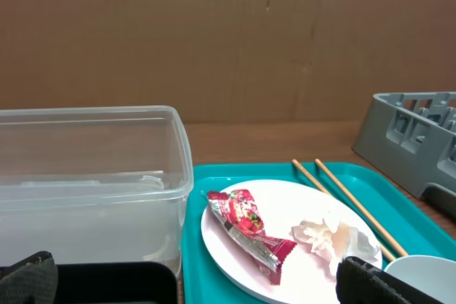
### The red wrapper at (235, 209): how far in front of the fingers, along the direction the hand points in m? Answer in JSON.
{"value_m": 0.218}

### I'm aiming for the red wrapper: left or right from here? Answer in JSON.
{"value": "right"}

